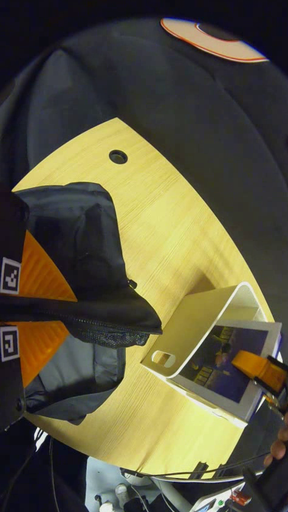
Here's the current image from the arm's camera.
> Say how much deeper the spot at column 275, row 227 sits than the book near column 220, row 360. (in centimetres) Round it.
About 16 cm
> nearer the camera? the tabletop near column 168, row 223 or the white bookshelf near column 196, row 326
The white bookshelf
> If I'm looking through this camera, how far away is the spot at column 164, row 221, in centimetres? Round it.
About 51 cm
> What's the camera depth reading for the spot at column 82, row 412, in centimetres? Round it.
About 26 cm
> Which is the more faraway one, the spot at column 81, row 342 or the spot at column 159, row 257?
The spot at column 159, row 257
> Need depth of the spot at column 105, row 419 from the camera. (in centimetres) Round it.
About 31 cm
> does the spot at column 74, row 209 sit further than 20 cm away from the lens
Yep
